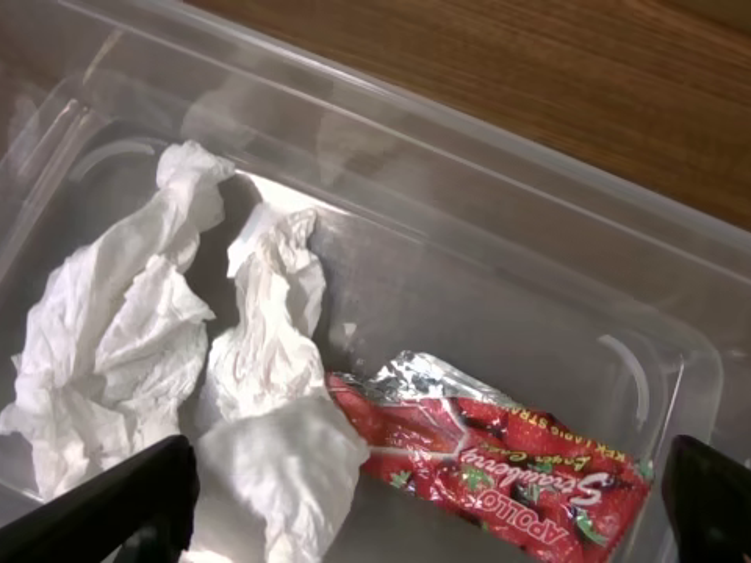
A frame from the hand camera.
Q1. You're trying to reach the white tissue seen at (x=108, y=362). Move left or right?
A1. left

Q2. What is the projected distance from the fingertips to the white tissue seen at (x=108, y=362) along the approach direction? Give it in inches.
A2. 3.1 in

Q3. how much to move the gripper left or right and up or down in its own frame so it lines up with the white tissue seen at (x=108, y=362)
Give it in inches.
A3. left 4.6 in, then down 1.3 in

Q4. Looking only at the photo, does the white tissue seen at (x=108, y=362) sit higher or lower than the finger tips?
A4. higher

